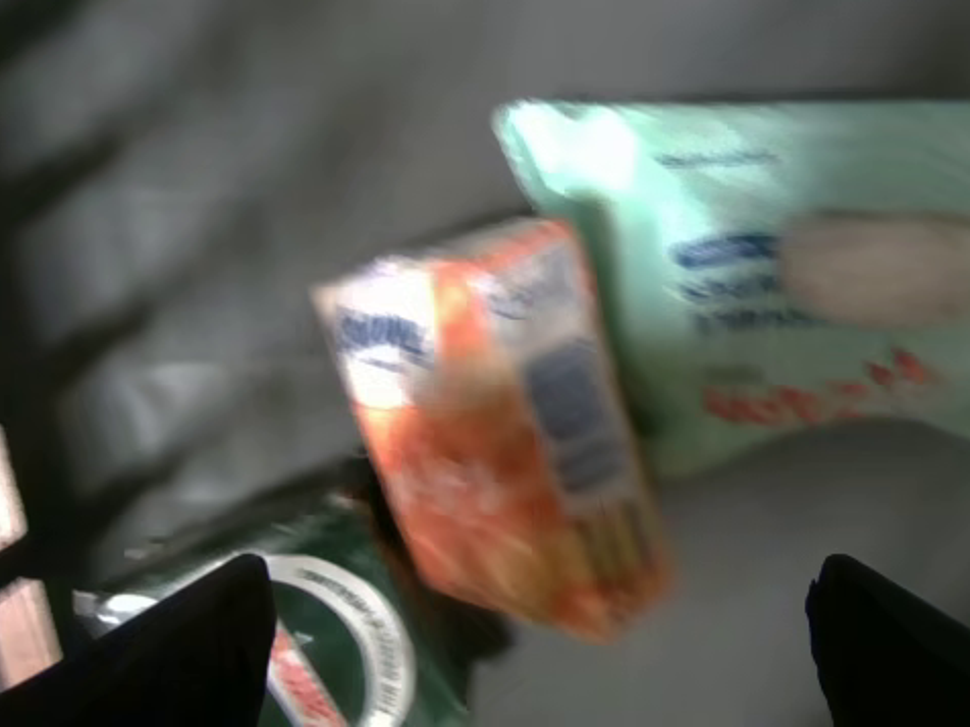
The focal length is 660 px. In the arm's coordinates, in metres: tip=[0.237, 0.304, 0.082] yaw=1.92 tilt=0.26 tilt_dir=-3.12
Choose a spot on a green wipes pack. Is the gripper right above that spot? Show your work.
Green wipes pack: pixel (873, 259)
Going straight down, the gripper lands at: (520, 519)
Error right in the image ≈ 0.068 m
Error up in the image ≈ 0.046 m
Image right, in the arm's axes = (cos(yaw), sin(yaw)) = (cos(1.92), sin(1.92)) = (-0.342, 0.940)
Image up, in the arm's axes = (-sin(yaw), cos(yaw)) = (-0.940, -0.342)
Move = error right × image right + error up × image up = 0.068 × (-0.342, 0.940) + 0.046 × (-0.940, -0.342) = (-0.066, 0.048) m
Target = tip + move = (0.237, 0.304) + (-0.066, 0.048) = (0.171, 0.352) m
Length of the move = √((-0.066)² + 0.048²) = 0.082 m
Lined up (within 0.02 m)? 0.082 ≥ 0.02, so no
